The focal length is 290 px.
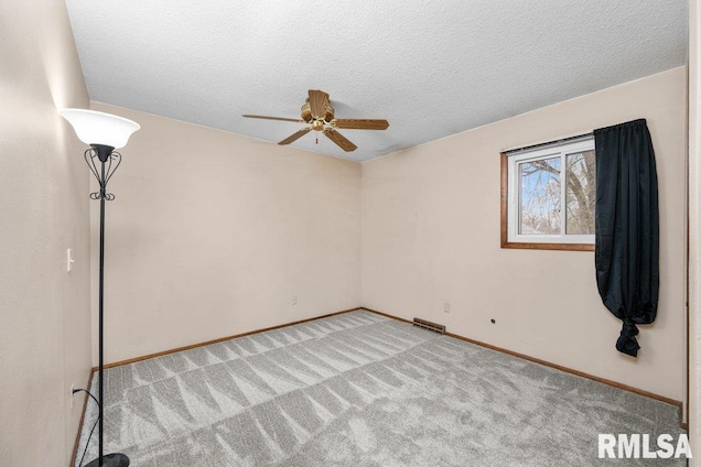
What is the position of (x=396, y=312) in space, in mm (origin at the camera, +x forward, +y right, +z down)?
(4217, 670, 1162)

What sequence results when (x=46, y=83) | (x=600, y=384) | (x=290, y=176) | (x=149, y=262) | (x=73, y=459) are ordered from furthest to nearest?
(x=290, y=176) > (x=149, y=262) > (x=600, y=384) > (x=73, y=459) > (x=46, y=83)

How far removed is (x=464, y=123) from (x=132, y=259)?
3712 mm

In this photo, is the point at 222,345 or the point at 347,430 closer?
the point at 347,430

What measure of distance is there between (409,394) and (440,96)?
99.6 inches

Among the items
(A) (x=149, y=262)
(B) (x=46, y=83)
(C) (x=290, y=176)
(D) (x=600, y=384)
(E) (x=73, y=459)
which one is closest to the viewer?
(B) (x=46, y=83)

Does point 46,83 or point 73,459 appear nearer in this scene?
point 46,83

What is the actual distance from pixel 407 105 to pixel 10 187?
8.71 ft

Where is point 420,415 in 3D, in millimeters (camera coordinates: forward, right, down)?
(1984, 484, 1266)

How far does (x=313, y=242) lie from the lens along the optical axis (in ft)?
13.9

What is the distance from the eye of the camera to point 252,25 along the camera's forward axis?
171 cm

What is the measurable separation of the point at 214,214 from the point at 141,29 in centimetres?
191

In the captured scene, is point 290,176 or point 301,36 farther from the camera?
point 290,176

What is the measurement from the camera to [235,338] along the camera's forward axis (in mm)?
3408

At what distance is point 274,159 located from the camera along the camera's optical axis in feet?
12.5

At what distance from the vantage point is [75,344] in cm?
178

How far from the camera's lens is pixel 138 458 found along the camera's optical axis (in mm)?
1608

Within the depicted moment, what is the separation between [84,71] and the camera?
7.03 ft

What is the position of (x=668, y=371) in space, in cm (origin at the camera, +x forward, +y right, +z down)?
(213, 236, 103)

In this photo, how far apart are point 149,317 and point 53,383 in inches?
73.1

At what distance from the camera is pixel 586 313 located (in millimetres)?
2488

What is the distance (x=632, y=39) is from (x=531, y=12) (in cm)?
78

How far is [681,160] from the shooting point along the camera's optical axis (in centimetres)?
208
